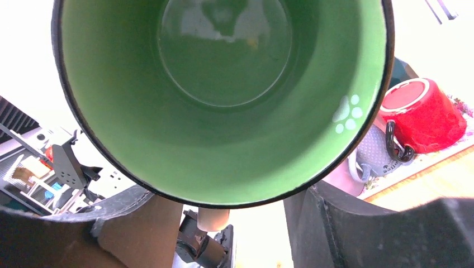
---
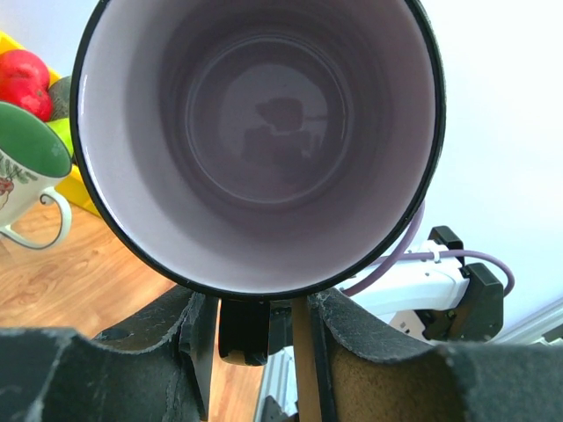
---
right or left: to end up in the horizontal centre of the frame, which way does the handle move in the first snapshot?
left
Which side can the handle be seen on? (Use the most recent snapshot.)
left
